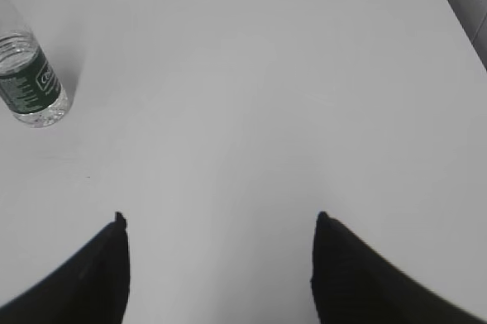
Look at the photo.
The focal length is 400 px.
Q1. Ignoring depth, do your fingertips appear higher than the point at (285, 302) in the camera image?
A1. yes

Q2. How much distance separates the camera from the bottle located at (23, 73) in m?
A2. 0.396m

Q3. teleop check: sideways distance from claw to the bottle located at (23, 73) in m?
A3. 0.185m left

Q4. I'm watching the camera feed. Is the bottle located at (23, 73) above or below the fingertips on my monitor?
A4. above

